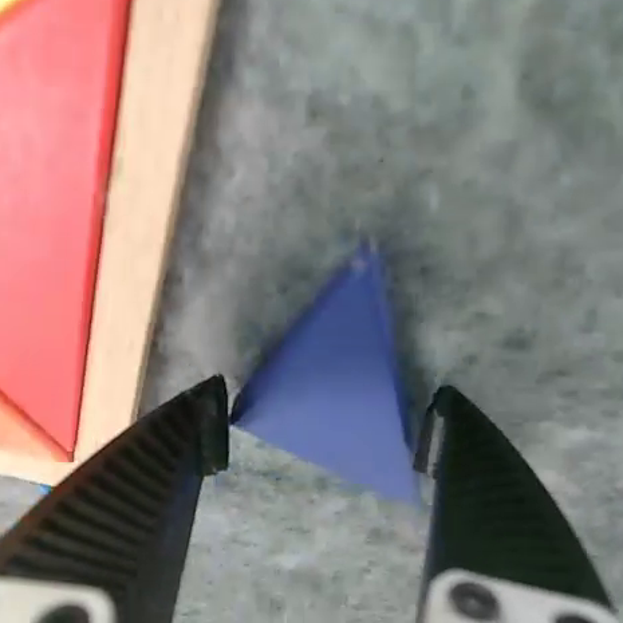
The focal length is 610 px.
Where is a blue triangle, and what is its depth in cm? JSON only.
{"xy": [323, 401], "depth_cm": 11.7}
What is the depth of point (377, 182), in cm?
9.7
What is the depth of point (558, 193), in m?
0.095
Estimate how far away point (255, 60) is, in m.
0.088
